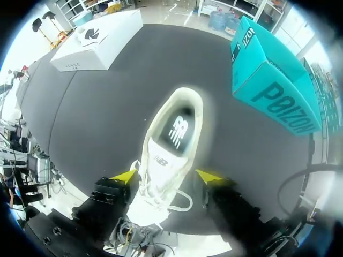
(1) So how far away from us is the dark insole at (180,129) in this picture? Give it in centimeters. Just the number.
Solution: 21.1
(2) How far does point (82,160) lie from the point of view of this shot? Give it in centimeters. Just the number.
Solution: 24.8
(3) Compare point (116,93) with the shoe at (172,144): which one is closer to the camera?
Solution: shoe at (172,144)
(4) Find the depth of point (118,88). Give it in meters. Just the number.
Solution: 0.278
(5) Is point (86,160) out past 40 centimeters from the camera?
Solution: no
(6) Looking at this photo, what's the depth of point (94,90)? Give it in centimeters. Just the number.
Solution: 28.2
